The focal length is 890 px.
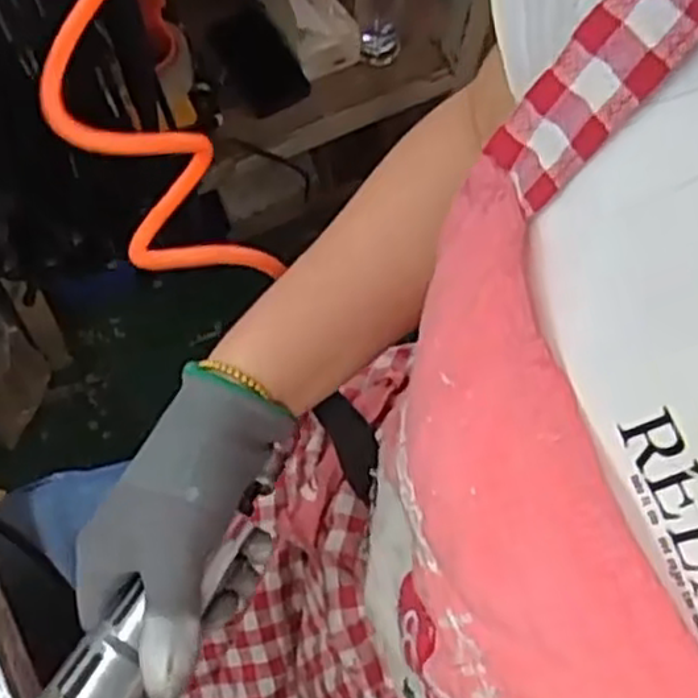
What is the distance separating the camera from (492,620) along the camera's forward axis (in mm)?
276

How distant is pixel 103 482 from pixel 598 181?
516 millimetres

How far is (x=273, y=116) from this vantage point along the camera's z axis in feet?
3.875

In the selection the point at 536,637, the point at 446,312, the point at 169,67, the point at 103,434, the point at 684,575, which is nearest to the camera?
the point at 684,575

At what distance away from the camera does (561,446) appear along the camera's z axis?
253mm

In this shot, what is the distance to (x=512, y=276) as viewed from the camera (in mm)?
261

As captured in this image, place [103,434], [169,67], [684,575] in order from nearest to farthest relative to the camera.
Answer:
1. [684,575]
2. [169,67]
3. [103,434]

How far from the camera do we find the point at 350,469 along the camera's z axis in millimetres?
520

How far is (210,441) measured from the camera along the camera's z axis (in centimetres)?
37.2

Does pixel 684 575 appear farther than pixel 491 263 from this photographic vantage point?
No

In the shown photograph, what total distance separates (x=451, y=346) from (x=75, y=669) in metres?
0.221

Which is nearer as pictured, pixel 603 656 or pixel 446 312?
pixel 603 656

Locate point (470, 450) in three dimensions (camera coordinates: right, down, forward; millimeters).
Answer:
(38, 32, 277)

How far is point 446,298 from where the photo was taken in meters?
0.300

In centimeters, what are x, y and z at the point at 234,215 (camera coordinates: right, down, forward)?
(-18.7, -21.5, 145.6)

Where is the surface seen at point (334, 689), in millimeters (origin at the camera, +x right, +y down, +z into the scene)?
(-9, 196, 507)

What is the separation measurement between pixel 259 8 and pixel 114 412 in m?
0.610

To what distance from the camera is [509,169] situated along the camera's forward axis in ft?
0.871

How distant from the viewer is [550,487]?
0.256 metres

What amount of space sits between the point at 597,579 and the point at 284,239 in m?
1.318

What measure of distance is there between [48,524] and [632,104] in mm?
537

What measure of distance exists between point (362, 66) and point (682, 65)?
105.4cm
